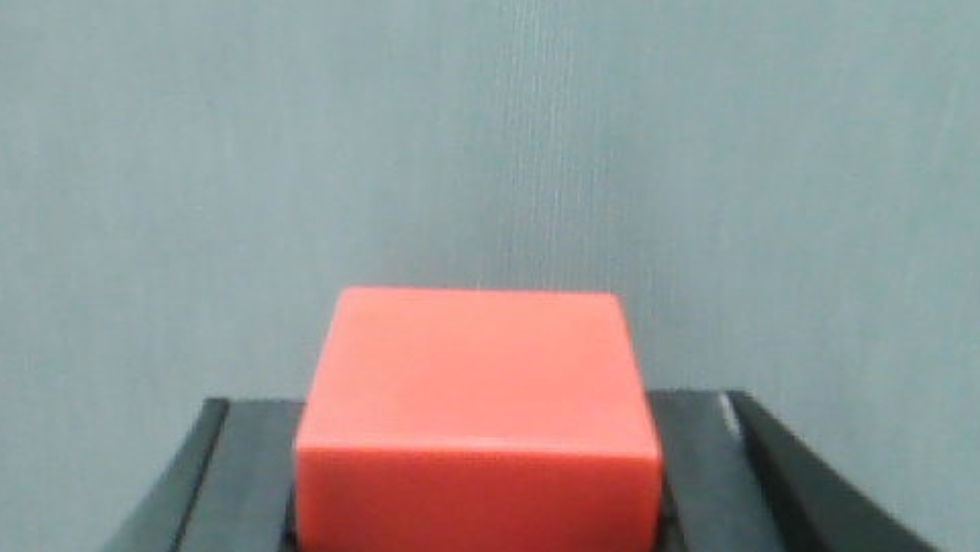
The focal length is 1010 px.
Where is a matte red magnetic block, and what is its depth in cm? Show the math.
Location: (478, 463)
Edges: (299, 500), (658, 500)
Size in pixels = 658 - 299 = 359 px
Actual size ~ 3.2 cm
Depth = focal length * actual size / size in pixels = 1010 * 3.2 / 359 = 9.0 cm
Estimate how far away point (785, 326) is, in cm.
30.9
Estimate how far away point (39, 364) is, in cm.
30.1
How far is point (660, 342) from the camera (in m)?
0.306
